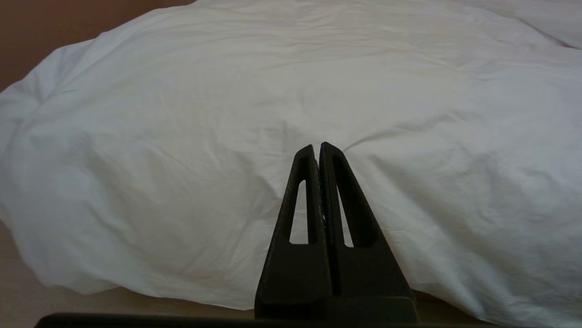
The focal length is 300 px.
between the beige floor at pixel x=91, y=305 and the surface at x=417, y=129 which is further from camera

The beige floor at pixel x=91, y=305.

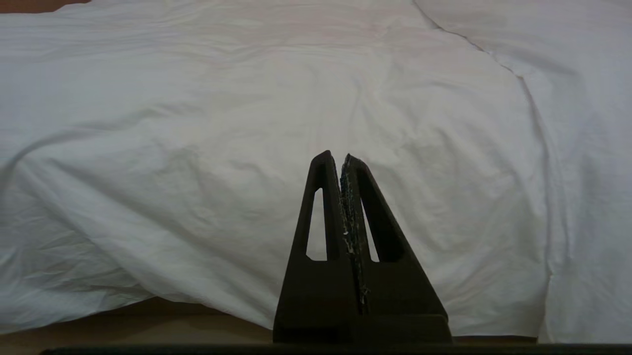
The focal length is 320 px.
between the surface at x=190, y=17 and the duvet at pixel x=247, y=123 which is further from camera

The surface at x=190, y=17.

